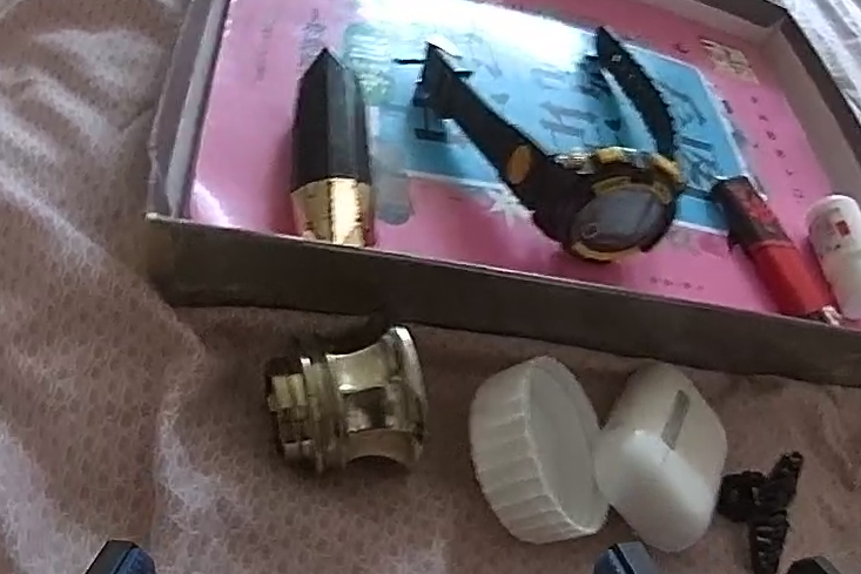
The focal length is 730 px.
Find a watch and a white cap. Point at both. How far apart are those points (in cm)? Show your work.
Watch: at (604, 203), depth ≈ 20.6 cm
White cap: at (532, 416), depth ≈ 18.0 cm
Difference across the image ≈ 6.7 cm
Depth difference = 20.6 - 18.0 = 2.6 cm
Distance = sqrt(difference across the image^2 + depth difference^2) = sqrt(6.7^2 + 2.6^2) = 7.2 cm
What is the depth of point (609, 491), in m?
0.192
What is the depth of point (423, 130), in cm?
24.6
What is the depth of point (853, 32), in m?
0.424
